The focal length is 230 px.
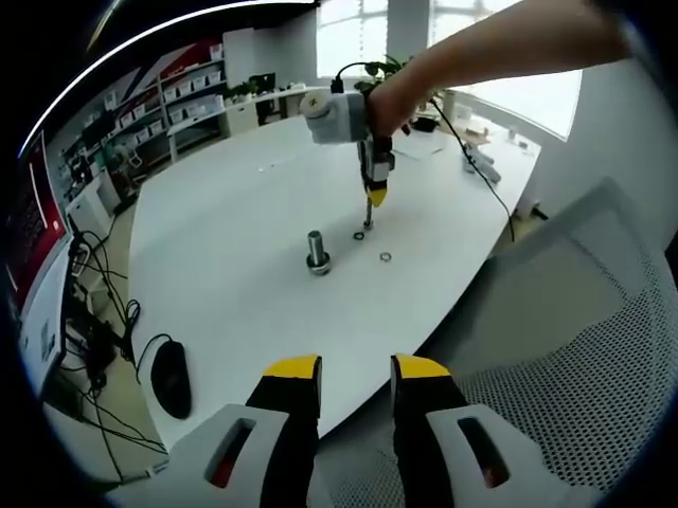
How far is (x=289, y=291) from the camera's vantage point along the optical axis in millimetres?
312

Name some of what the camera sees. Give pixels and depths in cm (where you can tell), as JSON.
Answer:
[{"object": "white table", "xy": [233, 212], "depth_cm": 44.5}, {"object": "threaded stud", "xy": [318, 252], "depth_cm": 30.6}, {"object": "grey mesh chair", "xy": [573, 350]}, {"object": "black mouse", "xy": [173, 378]}]

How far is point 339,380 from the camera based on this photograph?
0.23 metres

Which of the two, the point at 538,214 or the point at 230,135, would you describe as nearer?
the point at 538,214

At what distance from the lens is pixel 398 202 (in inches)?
18.01

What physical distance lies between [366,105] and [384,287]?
244mm

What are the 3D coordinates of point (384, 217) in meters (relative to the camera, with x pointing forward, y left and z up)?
(0.422, -0.060, 0.077)

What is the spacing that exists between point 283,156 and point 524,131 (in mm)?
2680

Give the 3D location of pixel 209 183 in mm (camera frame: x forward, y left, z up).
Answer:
(557, 437, 227)

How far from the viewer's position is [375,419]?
20.2cm

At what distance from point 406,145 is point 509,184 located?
1.243 feet

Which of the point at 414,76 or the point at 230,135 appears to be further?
the point at 230,135

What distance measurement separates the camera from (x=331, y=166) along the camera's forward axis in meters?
0.58

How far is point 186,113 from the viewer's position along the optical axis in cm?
317.0

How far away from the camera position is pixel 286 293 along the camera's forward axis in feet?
1.01

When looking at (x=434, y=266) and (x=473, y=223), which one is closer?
(x=434, y=266)

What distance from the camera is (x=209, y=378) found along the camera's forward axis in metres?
0.22

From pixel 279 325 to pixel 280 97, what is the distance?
398.1 cm
